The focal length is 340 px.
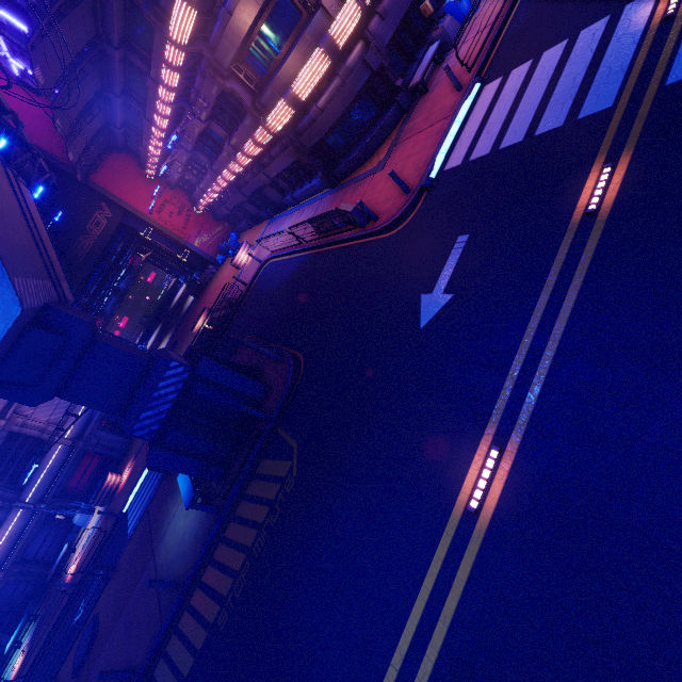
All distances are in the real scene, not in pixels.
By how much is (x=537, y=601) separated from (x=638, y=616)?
3.68 feet

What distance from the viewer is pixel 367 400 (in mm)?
9219

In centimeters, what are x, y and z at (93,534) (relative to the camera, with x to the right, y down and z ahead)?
(-1677, 1309, 2308)

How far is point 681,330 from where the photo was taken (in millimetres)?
4914

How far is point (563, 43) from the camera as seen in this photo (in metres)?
10.1

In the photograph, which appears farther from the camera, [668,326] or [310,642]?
[310,642]

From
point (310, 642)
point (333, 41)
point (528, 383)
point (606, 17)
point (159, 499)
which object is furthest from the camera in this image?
point (159, 499)

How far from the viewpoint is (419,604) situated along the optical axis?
19.1 ft

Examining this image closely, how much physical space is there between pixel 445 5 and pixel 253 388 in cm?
1943

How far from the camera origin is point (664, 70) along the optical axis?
23.4 ft

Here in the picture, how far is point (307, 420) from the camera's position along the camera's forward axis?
1087cm

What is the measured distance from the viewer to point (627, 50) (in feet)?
26.7

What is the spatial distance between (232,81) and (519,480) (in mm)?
19145

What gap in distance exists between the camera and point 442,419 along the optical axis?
23.6 ft

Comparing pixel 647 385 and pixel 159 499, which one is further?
pixel 159 499

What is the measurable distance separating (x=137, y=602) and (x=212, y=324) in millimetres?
14966

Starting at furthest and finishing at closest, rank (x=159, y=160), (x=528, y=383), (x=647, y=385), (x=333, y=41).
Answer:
(x=159, y=160)
(x=333, y=41)
(x=528, y=383)
(x=647, y=385)

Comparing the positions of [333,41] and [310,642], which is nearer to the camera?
[310,642]

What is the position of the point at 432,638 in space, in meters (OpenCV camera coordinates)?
(1.45, 4.76, 5.45)

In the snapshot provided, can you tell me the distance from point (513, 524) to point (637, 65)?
33.5 feet

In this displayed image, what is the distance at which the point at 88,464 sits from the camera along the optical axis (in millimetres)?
26469

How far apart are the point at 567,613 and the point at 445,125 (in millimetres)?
14348

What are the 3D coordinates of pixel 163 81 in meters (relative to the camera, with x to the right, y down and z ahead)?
(-8.81, -12.89, 16.94)
